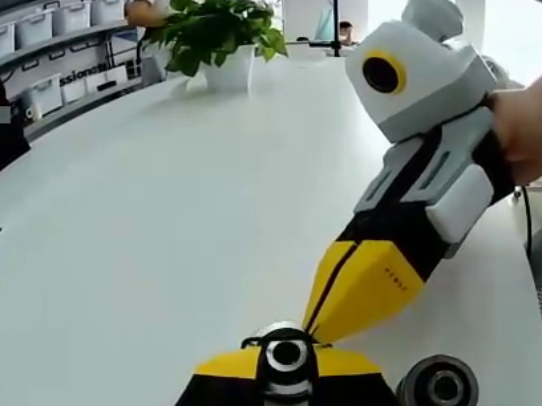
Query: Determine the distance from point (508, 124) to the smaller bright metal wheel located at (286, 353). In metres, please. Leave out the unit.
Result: 0.172
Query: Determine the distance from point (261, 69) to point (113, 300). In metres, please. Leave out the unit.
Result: 1.100
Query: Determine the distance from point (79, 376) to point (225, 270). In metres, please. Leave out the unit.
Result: 0.132
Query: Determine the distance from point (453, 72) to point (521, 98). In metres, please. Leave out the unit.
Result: 0.063
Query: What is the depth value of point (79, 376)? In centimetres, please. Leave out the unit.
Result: 12.2
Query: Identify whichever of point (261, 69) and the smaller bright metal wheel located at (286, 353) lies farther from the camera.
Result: point (261, 69)
